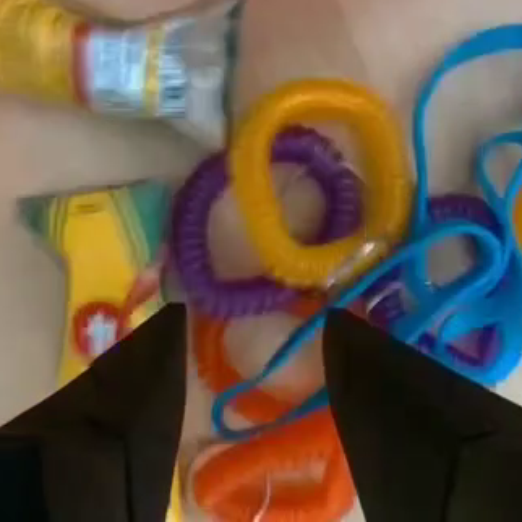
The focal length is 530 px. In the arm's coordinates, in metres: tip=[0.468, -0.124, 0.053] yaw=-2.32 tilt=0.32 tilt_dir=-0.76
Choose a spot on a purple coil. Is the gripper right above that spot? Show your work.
Purple coil: pixel (231, 239)
Going straight down, the gripper lands at: (234, 294)
Error right in the picture ≈ -0.002 m
Error up in the picture ≈ 0.016 m
Picture right, in the arm's axes = (cos(yaw), sin(yaw)) = (cos(-2.32), sin(-2.32)) = (-0.681, -0.732)
Picture up, in the arm's axes = (-sin(yaw), cos(yaw)) = (0.732, -0.681)
Move = error right * picture right + error up * picture up = -0.002 * (-0.681, -0.732) + 0.016 * (0.732, -0.681) = (0.013, -0.009) m
Goal = tip + move = (0.468, -0.124) + (0.013, -0.009) = (0.481, -0.133) m
Distance to move = sqrt(0.013^2 + (-0.009)^2) = 0.016 m
Lined up (within 0.02 m)? 0.016 < 0.02, so yes
